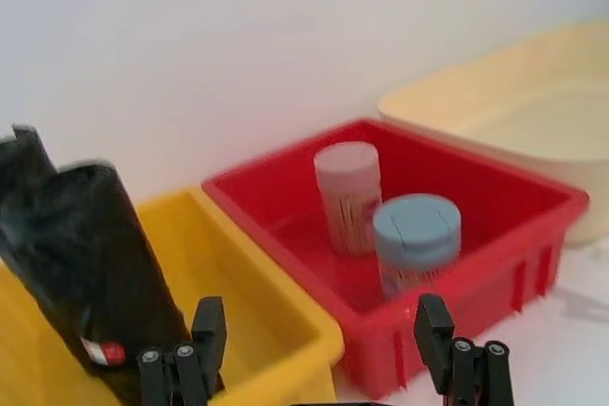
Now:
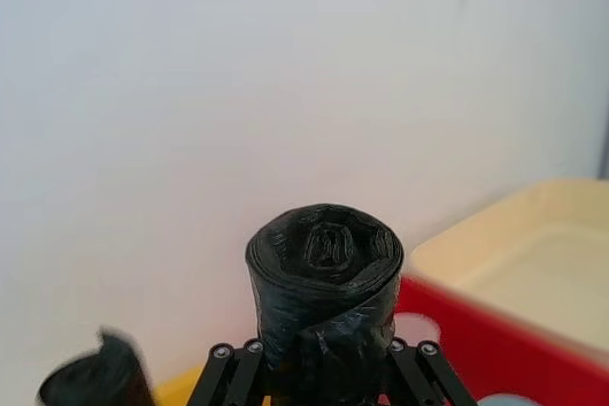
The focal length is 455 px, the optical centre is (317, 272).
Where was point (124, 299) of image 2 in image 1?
[82, 141]
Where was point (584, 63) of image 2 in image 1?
out of view
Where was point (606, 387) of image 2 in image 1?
[540, 194]
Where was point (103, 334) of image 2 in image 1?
[16, 128]
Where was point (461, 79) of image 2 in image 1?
out of view
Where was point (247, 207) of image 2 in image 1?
[200, 48]
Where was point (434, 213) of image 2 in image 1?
[421, 67]
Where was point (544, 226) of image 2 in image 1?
[550, 81]
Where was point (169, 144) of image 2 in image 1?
out of view
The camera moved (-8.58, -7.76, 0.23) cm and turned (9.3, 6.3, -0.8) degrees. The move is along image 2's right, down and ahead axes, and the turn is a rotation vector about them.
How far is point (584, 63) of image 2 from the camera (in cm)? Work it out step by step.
Match in image 1: out of view, so can't triangulate
Depth ≈ 67.1 cm
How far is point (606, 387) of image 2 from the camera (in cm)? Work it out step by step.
Match in image 1: (540, 194)
Lens distortion: small
With the camera's turn undone = (540, 194) rotated by (-9.3, -6.3, 0.8) degrees = (479, 273)
Parallax in x = 479 - 606 = -127 px
Pixels from centre = 479 - 317 = 162 px
Depth = (focal length × move right - pixels from centre × move ahead) / parallax = (455 × (-8.58) - 162 × 0.23) / (-127) = (-3903.9 - 37.26) / (-127) = -3941.16 / (-127) = 31.0 cm
